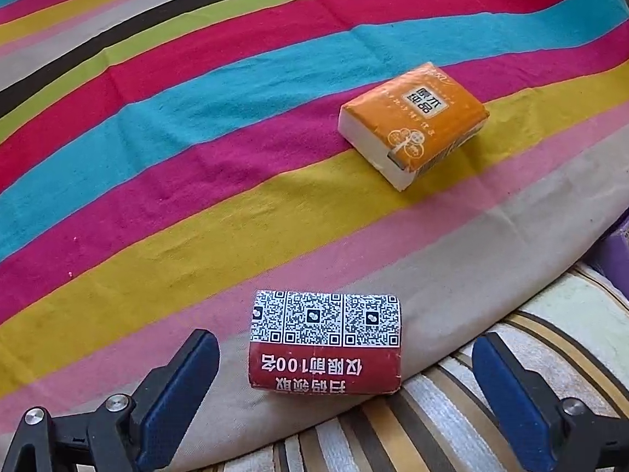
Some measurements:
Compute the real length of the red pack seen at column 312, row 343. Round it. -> around 6 cm
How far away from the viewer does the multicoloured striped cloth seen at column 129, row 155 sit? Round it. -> around 17 cm
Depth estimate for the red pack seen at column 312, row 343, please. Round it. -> around 12 cm
